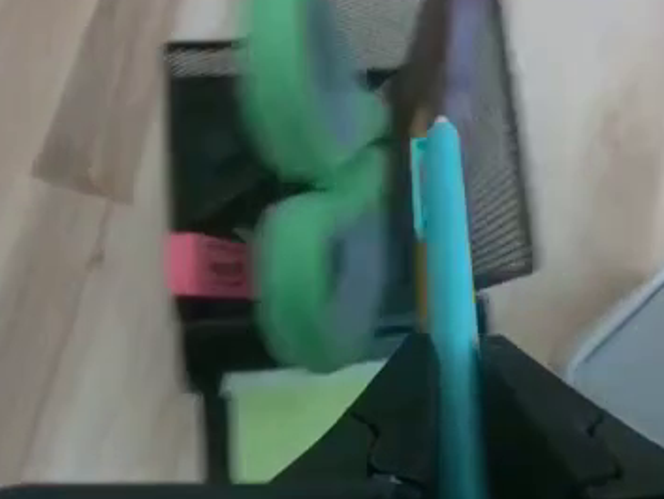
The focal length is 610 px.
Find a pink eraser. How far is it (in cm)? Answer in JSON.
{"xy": [205, 260], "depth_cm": 22.4}
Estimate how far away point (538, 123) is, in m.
0.281
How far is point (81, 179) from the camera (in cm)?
24.3
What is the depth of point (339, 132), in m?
0.125
